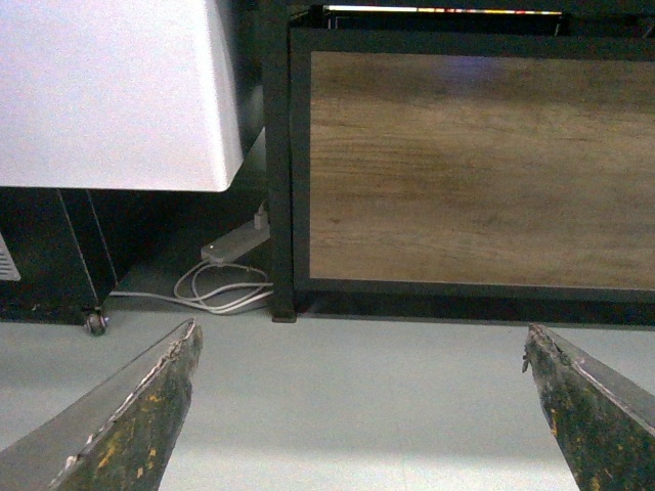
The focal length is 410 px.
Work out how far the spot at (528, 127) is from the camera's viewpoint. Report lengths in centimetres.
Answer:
65.5
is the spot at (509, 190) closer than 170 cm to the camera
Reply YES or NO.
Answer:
YES
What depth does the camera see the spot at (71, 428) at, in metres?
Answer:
0.064
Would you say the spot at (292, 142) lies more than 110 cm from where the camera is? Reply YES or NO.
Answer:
NO
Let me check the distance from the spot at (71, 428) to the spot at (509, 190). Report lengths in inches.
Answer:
29.9
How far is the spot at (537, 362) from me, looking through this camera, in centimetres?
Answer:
9.4
